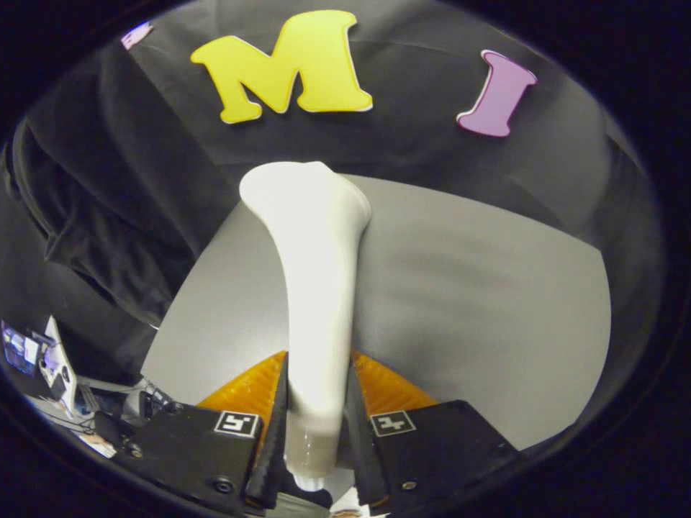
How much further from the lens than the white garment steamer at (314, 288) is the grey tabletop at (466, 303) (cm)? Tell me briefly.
Around 4.5cm deeper.
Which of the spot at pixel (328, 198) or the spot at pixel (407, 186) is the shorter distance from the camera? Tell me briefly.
The spot at pixel (328, 198), it seems.
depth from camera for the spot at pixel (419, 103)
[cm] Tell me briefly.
Somewhere near 35.9cm.
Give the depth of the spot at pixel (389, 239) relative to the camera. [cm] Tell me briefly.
Close to 23.1cm.
